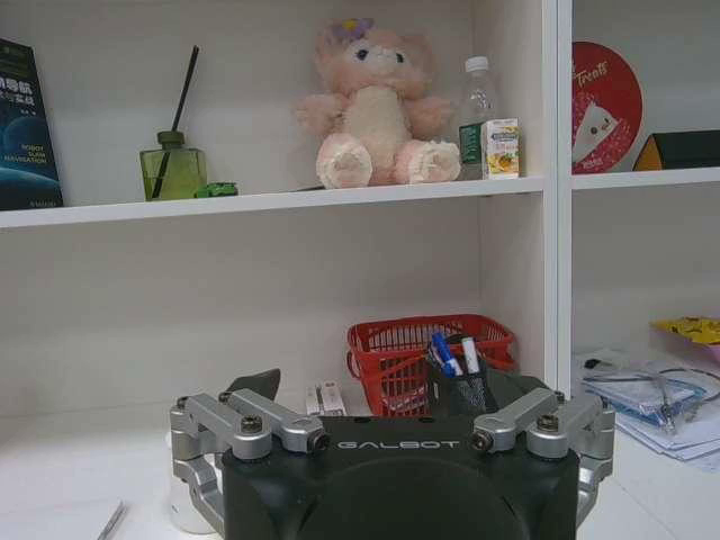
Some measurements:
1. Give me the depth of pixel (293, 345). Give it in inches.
31.6
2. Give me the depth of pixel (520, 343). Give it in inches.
26.3
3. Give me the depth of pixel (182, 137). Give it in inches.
27.9
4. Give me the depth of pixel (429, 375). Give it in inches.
23.8
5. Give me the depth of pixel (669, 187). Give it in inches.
30.4
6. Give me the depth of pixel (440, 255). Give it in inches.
31.7
